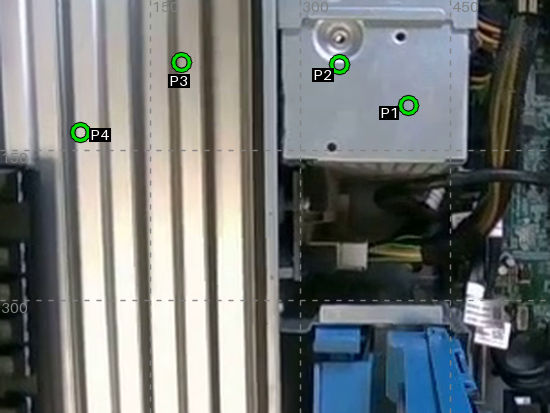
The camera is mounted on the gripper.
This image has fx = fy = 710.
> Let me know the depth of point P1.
24.3 centimetres
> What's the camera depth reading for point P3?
43.1 centimetres
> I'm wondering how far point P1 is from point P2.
2.7 centimetres
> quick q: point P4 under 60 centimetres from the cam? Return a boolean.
true
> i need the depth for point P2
24.6 centimetres
